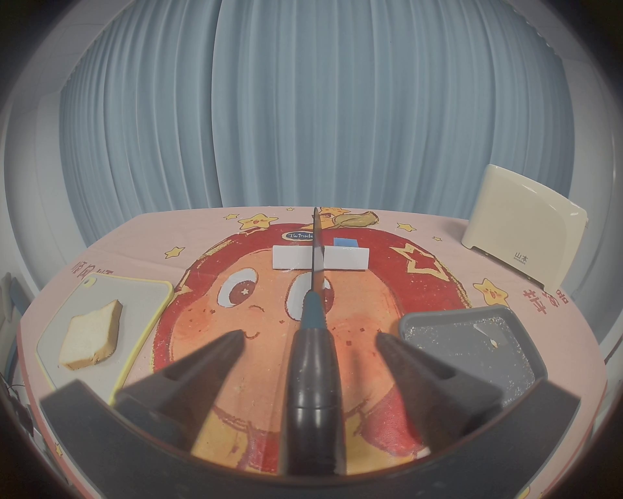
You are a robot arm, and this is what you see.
Query: Does the camera see the spot at pixel column 357, row 164 from a shorter distance than the spot at pixel column 284, row 289? Return a boolean.
Result: False
Query: Need the farther of the spot at pixel column 449, row 346 and the spot at pixel column 219, row 303 from the camera. Use a full sentence.
Result: Between the spot at pixel column 219, row 303 and the spot at pixel column 449, row 346, the one that lies farther from the camera is the spot at pixel column 219, row 303.
Query: Compare the depth of the spot at pixel column 169, row 316 and the spot at pixel column 275, row 123. Which is farther? Use a full sentence.
Result: In terms of distance to the camera, between the spot at pixel column 169, row 316 and the spot at pixel column 275, row 123 the larger belongs to the spot at pixel column 275, row 123.
